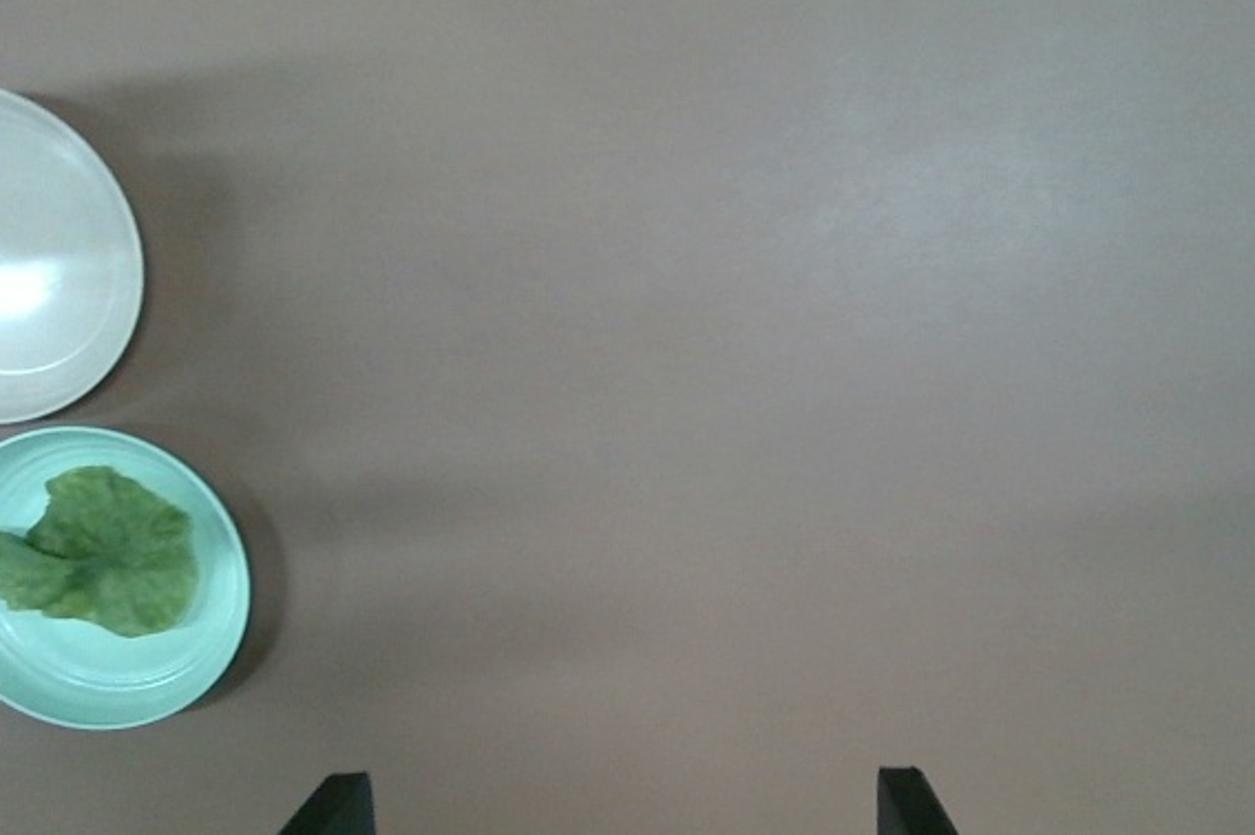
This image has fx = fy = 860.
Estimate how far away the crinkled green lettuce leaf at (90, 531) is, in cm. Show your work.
Actual size ≈ 10.2 cm
Endpoints: (69, 618), (106, 468)
Apparent size = √((106 - 69)² + (618 - 468)²) = 154 px
Distance = focal length · actual size / apparent size = 860 · 10.2 / 154 = 57.0 cm
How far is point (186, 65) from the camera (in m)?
0.512
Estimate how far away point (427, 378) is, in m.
0.546
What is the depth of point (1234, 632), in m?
0.588
